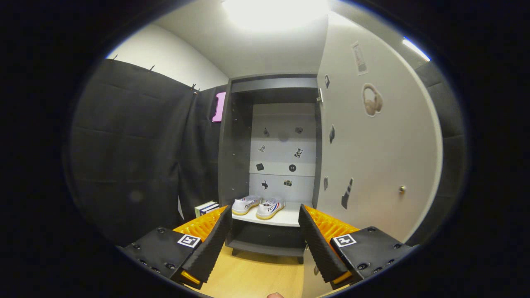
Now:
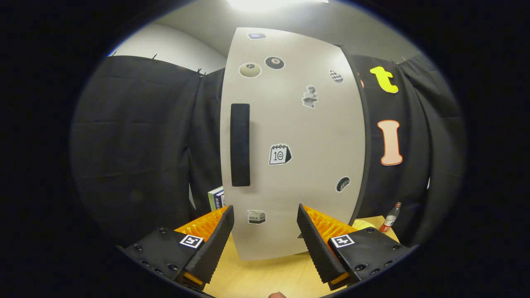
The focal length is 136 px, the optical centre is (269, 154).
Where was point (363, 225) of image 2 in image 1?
hidden
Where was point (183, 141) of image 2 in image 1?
[175, 157]
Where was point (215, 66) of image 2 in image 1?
[210, 83]
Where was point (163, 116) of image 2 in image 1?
[158, 133]
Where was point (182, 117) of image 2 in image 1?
[175, 135]
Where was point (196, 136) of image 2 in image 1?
[186, 154]
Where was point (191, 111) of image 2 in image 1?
[183, 130]
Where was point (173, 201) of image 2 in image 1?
[163, 209]
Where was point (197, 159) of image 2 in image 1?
[186, 174]
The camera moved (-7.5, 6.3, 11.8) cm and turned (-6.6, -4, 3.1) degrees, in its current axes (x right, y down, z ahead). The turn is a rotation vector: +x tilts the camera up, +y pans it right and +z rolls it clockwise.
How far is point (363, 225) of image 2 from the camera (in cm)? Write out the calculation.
Match in image 1: hidden, so can't triangulate
Depth ≈ 42.3 cm
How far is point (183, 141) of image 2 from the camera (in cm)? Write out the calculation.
Match in image 1: (175, 157)
Lens distortion: too large to triangulate
Depth ≈ 80.2 cm
